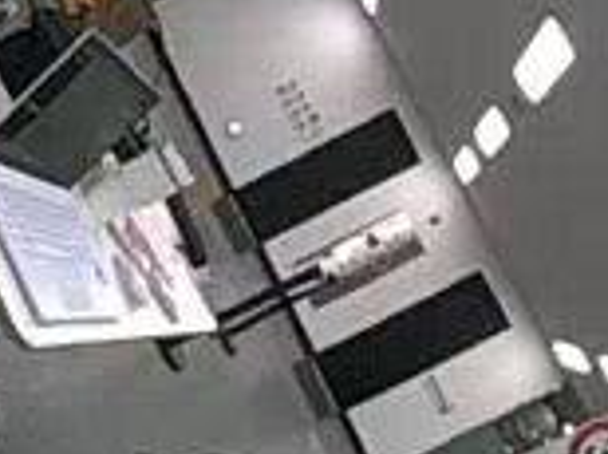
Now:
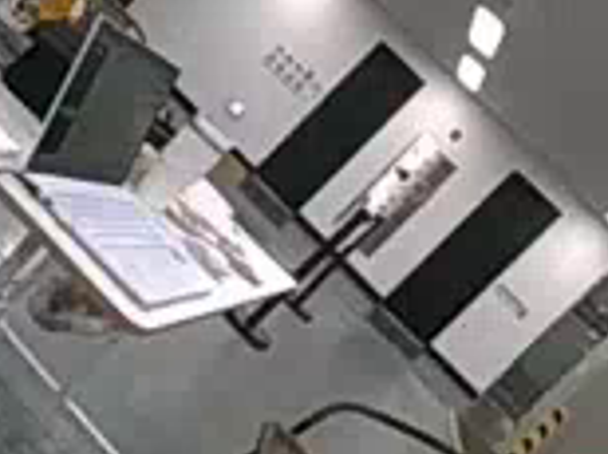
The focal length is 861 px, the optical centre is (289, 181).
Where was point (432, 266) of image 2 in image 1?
[370, 338]
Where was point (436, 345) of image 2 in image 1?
[350, 414]
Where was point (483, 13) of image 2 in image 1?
[494, 114]
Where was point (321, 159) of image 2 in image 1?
[301, 201]
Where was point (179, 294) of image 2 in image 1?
[83, 315]
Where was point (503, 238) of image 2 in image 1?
[449, 332]
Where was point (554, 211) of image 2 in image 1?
[505, 321]
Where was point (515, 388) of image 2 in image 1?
out of view
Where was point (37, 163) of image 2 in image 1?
out of view
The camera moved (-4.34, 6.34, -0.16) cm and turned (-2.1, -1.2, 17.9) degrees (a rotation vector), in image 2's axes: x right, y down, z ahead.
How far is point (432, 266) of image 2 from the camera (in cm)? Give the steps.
Same point in image 1: (370, 338)
Lens distortion: small
Without the rotation = (370, 338) rotated by (2.1, 1.2, -17.9) degrees = (427, 271)
Disparity in x = 427 − 432 = -5 px, too small to triangulate
Estimated depth ≈ 965.4 cm
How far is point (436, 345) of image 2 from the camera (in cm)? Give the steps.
Same point in image 1: (350, 414)
Lens distortion: small
Without the rotation = (350, 414) rotated by (2.1, 1.2, -17.9) degrees = (431, 349)
Disparity in x = 431 − 436 = -5 px, too small to triangulate
Estimated depth ≈ 962.9 cm
